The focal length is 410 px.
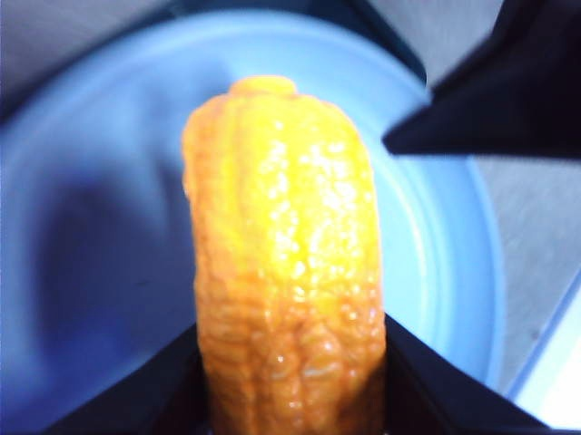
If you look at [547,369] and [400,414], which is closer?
[400,414]

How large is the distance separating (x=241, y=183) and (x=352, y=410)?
0.053 m

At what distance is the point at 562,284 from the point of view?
0.330 m

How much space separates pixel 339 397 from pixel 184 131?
2.61 inches

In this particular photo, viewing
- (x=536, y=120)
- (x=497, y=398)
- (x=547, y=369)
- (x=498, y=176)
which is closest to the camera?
(x=497, y=398)

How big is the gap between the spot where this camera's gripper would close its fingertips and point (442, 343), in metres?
0.182

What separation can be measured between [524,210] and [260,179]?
0.316 metres

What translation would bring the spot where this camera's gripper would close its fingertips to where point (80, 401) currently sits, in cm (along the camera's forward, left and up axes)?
(3.4, 8.4, -4.1)

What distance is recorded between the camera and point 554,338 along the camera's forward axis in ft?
1.032

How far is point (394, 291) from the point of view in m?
0.248

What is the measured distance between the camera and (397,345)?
95 millimetres

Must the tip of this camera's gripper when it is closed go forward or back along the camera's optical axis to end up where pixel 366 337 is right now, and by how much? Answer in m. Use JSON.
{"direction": "back", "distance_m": 0.034}

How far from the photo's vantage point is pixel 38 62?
0.256 metres

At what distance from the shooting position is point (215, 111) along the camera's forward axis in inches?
3.53

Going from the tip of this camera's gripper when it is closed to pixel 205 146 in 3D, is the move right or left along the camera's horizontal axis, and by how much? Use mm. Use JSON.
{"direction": "left", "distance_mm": 21}

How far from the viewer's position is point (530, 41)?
0.471ft

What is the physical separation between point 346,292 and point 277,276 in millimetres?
16

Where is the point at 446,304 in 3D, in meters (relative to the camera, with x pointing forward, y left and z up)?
(0.277, -0.100, -0.058)

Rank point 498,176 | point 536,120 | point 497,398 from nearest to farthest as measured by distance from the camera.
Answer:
point 497,398 < point 536,120 < point 498,176

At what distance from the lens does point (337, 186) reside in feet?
0.291

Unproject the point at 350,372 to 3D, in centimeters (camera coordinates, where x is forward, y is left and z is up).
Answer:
(8.7, -1.1, -3.3)

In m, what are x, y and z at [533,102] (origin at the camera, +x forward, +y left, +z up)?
(0.141, -0.080, 0.039)

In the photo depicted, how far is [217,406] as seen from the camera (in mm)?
91

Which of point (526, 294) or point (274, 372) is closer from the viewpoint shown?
point (274, 372)

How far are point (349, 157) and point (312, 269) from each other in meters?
0.027

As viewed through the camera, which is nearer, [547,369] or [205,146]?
[205,146]

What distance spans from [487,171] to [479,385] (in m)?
0.288
